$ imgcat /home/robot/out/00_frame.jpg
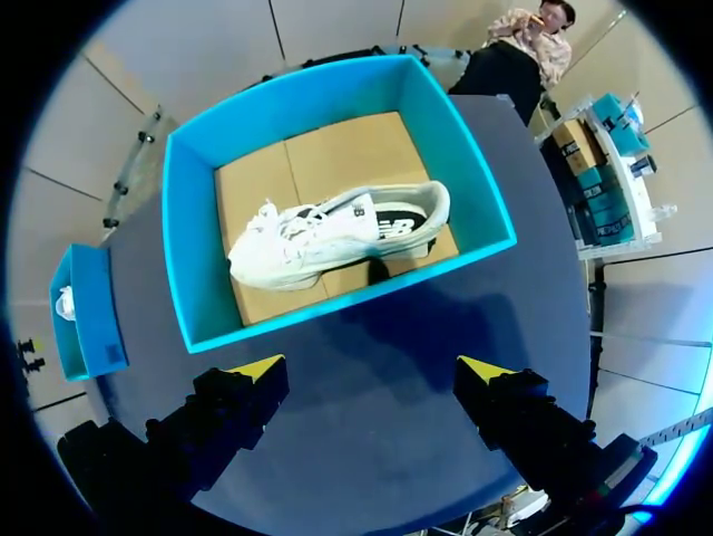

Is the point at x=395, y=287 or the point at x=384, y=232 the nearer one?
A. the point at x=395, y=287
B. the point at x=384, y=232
A.
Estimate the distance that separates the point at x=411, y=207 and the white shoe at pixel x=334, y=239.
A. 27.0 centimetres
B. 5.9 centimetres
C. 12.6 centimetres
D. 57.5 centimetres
C.
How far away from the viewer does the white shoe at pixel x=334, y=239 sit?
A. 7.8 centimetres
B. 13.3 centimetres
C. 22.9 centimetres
C.
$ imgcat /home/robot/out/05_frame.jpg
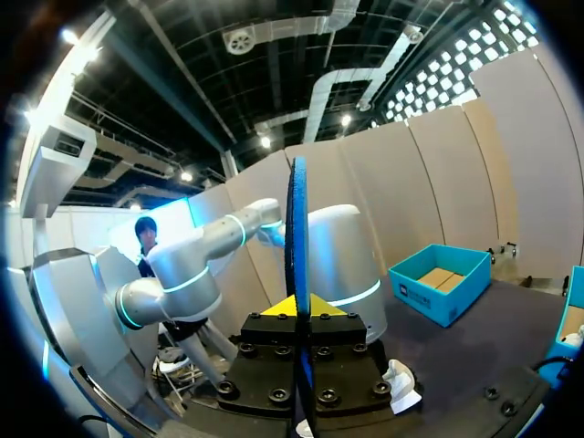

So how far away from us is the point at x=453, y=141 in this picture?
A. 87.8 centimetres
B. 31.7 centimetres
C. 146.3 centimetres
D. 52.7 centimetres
C.
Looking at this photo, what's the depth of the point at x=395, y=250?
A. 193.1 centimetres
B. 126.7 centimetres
A.
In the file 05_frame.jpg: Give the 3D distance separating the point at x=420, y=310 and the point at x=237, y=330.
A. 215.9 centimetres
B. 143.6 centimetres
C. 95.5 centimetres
A.
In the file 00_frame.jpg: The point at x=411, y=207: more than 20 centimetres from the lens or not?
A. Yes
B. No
A.
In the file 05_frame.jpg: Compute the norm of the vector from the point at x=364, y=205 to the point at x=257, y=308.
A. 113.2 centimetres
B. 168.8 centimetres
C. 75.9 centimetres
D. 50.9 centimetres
B.
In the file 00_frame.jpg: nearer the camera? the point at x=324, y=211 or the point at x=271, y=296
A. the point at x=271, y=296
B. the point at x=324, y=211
B.
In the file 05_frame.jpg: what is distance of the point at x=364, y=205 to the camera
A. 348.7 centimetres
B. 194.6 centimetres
B.
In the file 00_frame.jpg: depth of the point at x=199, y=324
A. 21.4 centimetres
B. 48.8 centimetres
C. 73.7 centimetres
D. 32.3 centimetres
A.
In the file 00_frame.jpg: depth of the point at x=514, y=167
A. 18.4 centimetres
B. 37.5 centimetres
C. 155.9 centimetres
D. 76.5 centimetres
B.
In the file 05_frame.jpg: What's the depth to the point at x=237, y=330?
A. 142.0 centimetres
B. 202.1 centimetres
B.
